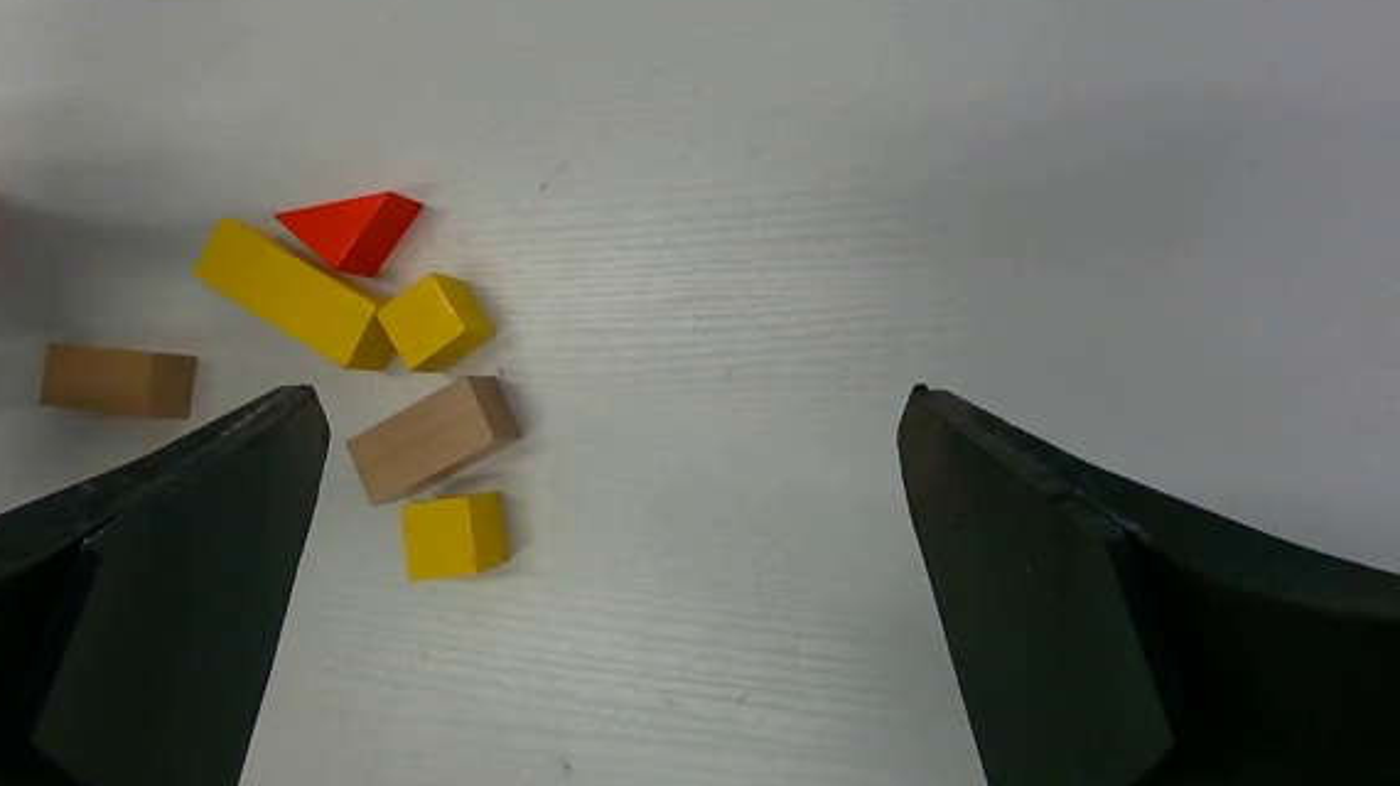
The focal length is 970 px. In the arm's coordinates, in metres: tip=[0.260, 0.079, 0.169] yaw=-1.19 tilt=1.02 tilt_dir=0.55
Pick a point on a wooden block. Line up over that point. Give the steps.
Wooden block: at (433, 438)
Spot straight below the gripper: (759, 410)
Offset right in the image ≈ -0.103 m
Offset up in the image ≈ -0.009 m
Image right, in the arm's axes = (cos(yaw), sin(yaw)) = (cos(-1.19), sin(-1.19)) = (0.372, -0.928)
Image up, in the arm's axes = (-sin(yaw), cos(yaw)) = (0.928, 0.372)
Move = offset right × image right + offset up × image up = -0.103 × (0.372, -0.928) + (-0.009) × (0.928, 0.372) = (-0.047, 0.092) m
New position = tip + move = (0.260, 0.079) + (-0.047, 0.092) = (0.213, 0.171) m
Length of the move = √((-0.047)² + 0.092²) = 0.103 m
Lined up already (within 0.02 m)? 0.103 ≥ 0.02, so no
